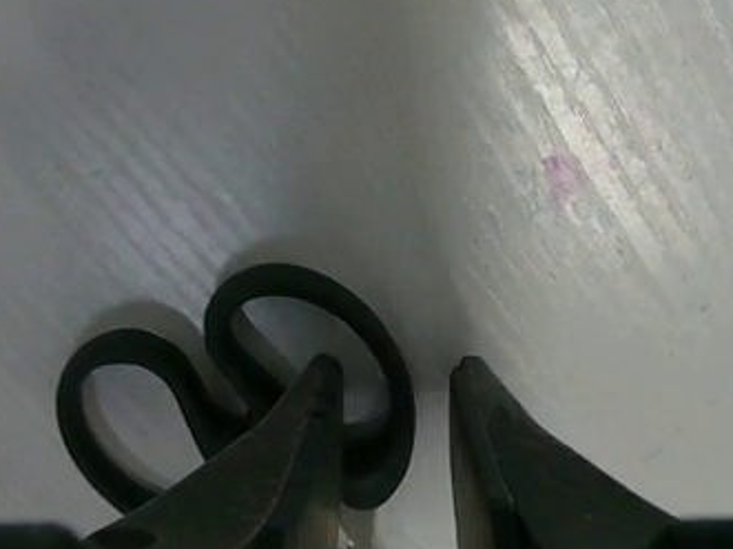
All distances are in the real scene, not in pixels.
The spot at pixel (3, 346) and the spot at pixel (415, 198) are 7.4 cm apart.
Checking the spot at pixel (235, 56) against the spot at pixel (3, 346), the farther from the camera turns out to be the spot at pixel (3, 346).
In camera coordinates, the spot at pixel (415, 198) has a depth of 13.7 cm.
